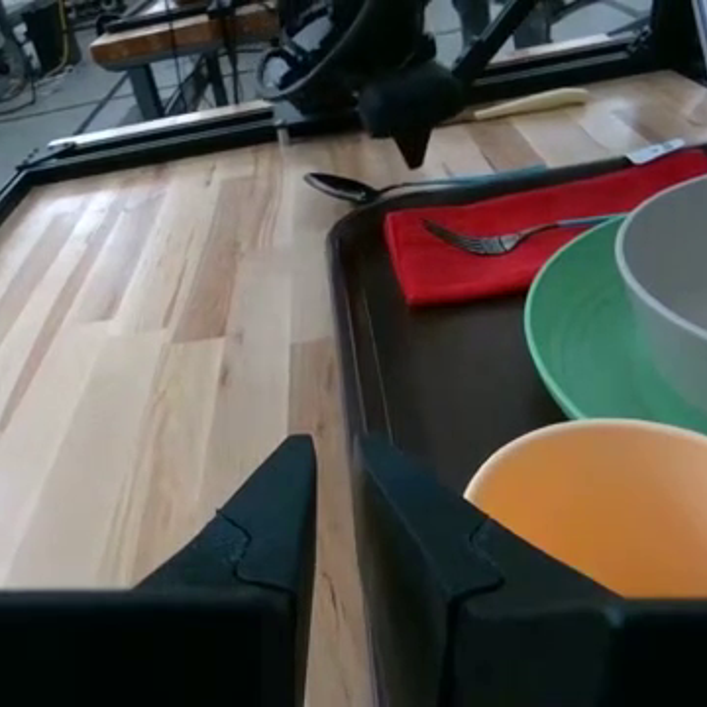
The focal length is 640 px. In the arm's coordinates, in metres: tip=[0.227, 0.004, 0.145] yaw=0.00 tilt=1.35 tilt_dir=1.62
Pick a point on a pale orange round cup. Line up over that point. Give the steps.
Pale orange round cup: pixel (635, 497)
Where the gripper would land: below the image
Error right in the image ≈ 0.079 m
Error up in the image ≈ 0.053 m
Image right, in the arm's axes = (cos(yaw), sin(yaw)) = (cos(0.00), sin(0.00)) = (1.000, 0.000)
Image up, in the arm's axes = (-sin(yaw), cos(yaw)) = (0.000, 1.000)
Move = error right × image right + error up × image up = 0.079 × (1.000, 0.000) + 0.053 × (0.000, 1.000) = (0.079, 0.053) m
New position = tip + move = (0.227, 0.004) + (0.079, 0.053) = (0.306, 0.057) m
Length of the move = √(0.079² + 0.053²) = 0.095 m
Lined up before moving (within 0.02 m)? 0.095 ≥ 0.02, so no
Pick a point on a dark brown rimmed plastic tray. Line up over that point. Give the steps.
Dark brown rimmed plastic tray: pixel (446, 393)
Where the gripper would land: below the image
Error right in the image ≈ 0.049 m
Error up in the image ≈ 0.196 m
Image right, in the arm's axes = (cos(yaw), sin(yaw)) = (cos(0.00), sin(0.00)) = (1.000, 0.000)
Image up, in the arm's axes = (-sin(yaw), cos(yaw)) = (0.000, 1.000)
Move = error right × image right + error up × image up = 0.049 × (1.000, 0.000) + 0.196 × (0.000, 1.000) = (0.049, 0.196) m
New position = tip + move = (0.227, 0.004) + (0.049, 0.196) = (0.276, 0.200) m
Length of the move = √(0.049² + 0.196²) = 0.202 m
Lined up before moving (within 0.02 m)? 0.202 ≥ 0.02, so no
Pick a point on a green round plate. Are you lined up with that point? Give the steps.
Green round plate: pixel (596, 366)
Where the gripper would land: below the image
Error right in the image ≈ 0.121 m
Error up in the image ≈ 0.180 m
Image right, in the arm's axes = (cos(yaw), sin(yaw)) = (cos(0.00), sin(0.00)) = (1.000, 0.000)
Image up, in the arm's axes = (-sin(yaw), cos(yaw)) = (0.000, 1.000)
Move = error right × image right + error up × image up = 0.121 × (1.000, 0.000) + 0.180 × (0.000, 1.000) = (0.121, 0.180) m
New position = tip + move = (0.227, 0.004) + (0.121, 0.180) = (0.348, 0.184) m
Length of the move = √(0.121² + 0.180²) = 0.217 m
Lined up (within 0.02 m)? 0.217 ≥ 0.02, so no
